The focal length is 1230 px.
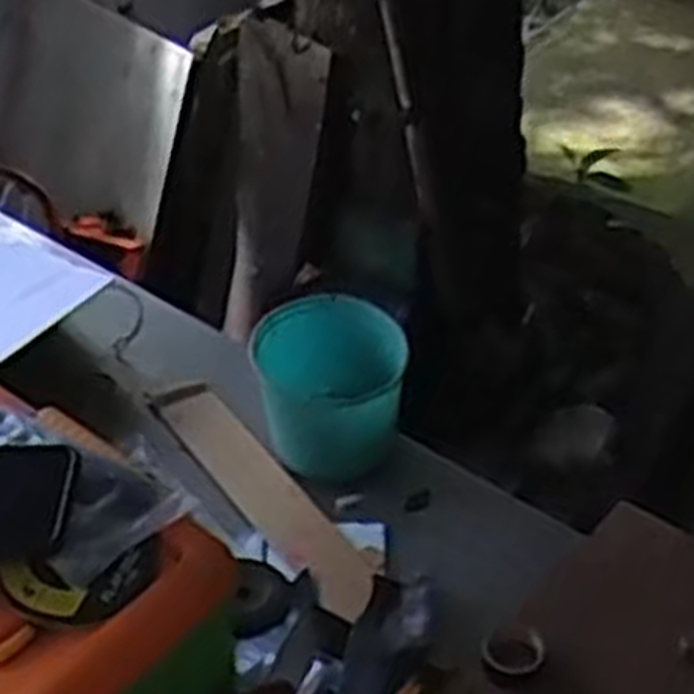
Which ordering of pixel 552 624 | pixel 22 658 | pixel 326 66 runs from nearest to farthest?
pixel 22 658 → pixel 552 624 → pixel 326 66

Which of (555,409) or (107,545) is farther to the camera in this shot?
(555,409)

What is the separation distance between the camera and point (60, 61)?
2.01 meters

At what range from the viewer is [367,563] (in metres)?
0.94

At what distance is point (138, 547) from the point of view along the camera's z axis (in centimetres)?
71.5

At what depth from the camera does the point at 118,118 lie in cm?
192.1

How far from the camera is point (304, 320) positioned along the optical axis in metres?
1.02

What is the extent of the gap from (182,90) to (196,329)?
0.75 metres

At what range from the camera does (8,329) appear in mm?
1070

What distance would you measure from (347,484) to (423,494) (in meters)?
0.06

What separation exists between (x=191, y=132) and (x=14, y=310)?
2.627 feet

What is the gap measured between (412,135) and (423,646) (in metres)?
1.07

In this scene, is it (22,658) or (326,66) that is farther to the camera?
(326,66)

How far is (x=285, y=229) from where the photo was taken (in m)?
1.86

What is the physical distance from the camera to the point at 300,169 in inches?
71.44

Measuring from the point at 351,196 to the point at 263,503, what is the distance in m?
0.90

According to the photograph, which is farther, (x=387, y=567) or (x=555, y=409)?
(x=555, y=409)

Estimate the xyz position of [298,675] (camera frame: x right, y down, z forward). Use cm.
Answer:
(-3.4, 22.7, 84.4)

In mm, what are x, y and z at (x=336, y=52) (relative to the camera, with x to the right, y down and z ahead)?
(-16, -415, 1759)

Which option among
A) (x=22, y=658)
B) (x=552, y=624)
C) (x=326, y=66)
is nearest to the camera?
(x=22, y=658)

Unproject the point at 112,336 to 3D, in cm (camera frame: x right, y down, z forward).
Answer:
(-22.0, -1.0, 115.3)

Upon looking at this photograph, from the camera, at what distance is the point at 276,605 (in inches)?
35.84

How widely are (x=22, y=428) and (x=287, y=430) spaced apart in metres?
0.27
